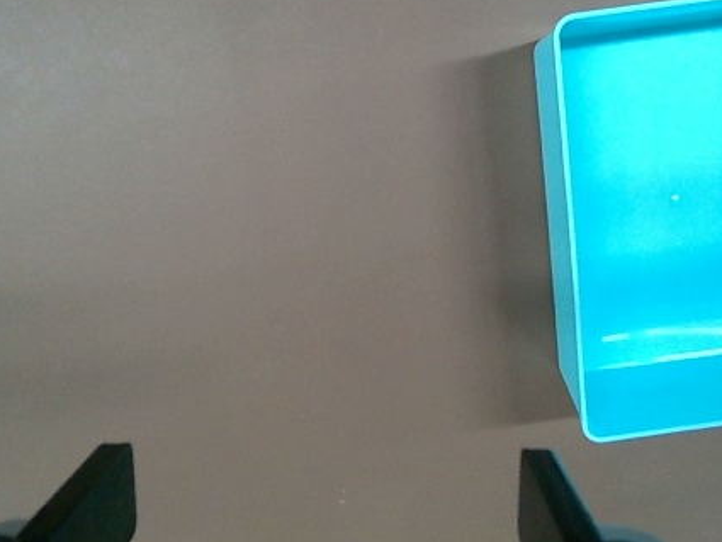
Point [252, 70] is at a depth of 54 centimetres.
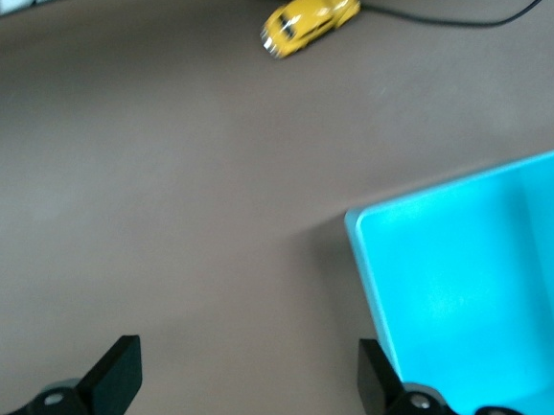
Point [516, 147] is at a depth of 45 centimetres.
